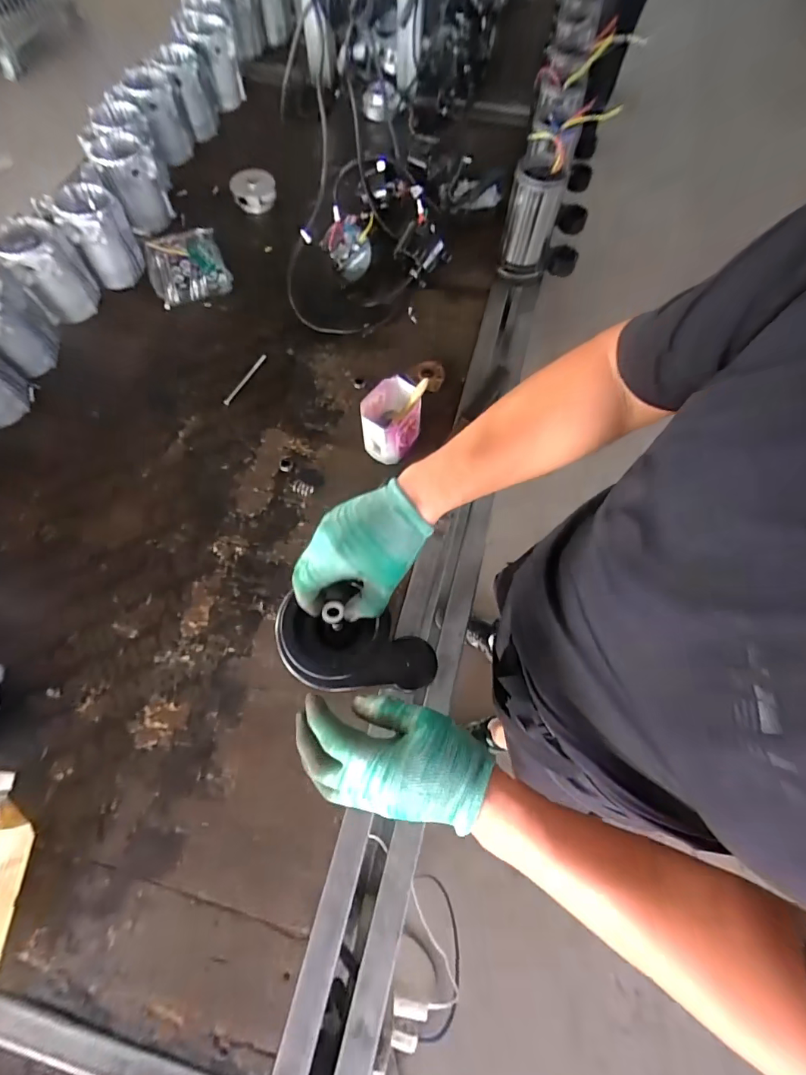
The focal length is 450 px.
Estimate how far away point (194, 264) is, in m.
0.882
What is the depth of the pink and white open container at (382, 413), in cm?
72.3
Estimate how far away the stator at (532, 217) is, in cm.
86.4
